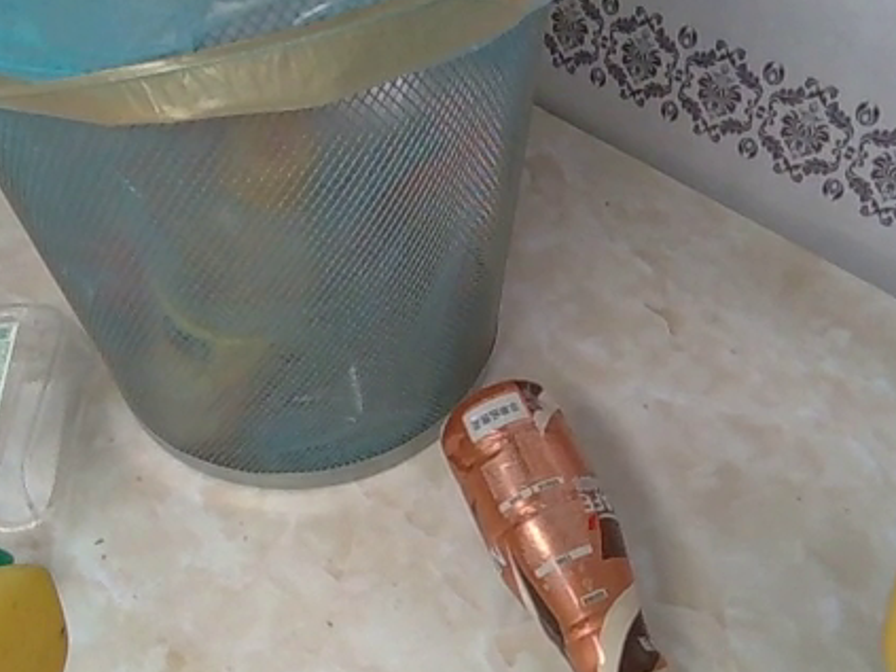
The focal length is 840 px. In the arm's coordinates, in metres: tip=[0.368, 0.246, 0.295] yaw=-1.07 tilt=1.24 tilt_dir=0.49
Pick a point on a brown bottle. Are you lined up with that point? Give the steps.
Brown bottle: pixel (551, 550)
Spot straight below the gripper: below the image
Error right in the image ~ 0.039 m
Error up in the image ~ 0.127 m
Image right, in the arm's axes = (cos(yaw), sin(yaw)) = (cos(-1.07), sin(-1.07)) = (0.480, -0.877)
Image up, in the arm's axes = (-sin(yaw), cos(yaw)) = (0.877, 0.480)
Move = error right * image right + error up * image up = 0.039 * (0.480, -0.877) + 0.127 * (0.877, 0.480) = (0.130, 0.027) m
Target = tip + move = (0.368, 0.246) + (0.130, 0.027) = (0.498, 0.273) m
Length of the move = sqrt(0.130**2 + 0.027**2) = 0.133 m
Lined up (within 0.02 m)? 0.133 >= 0.02, so no
